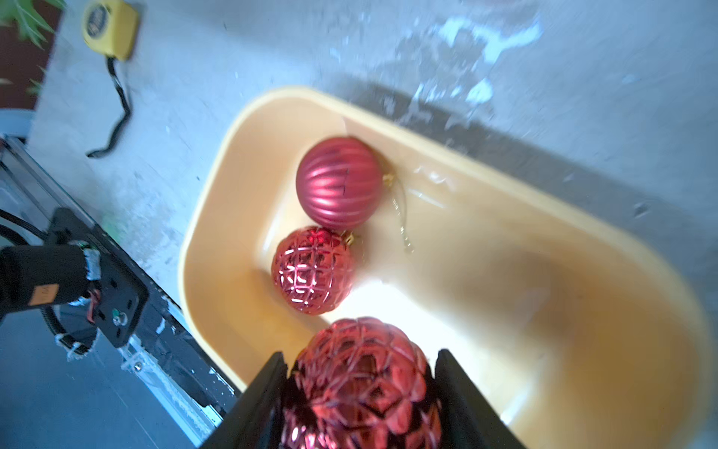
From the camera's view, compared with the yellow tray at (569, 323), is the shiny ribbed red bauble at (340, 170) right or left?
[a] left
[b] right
[a] left
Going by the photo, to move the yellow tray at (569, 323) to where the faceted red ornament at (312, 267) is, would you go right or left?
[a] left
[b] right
[a] left
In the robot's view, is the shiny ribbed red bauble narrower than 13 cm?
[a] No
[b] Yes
[b] Yes
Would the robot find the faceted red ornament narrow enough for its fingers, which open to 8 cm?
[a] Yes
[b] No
[a] Yes
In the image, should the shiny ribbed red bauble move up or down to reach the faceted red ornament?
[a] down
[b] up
[a] down
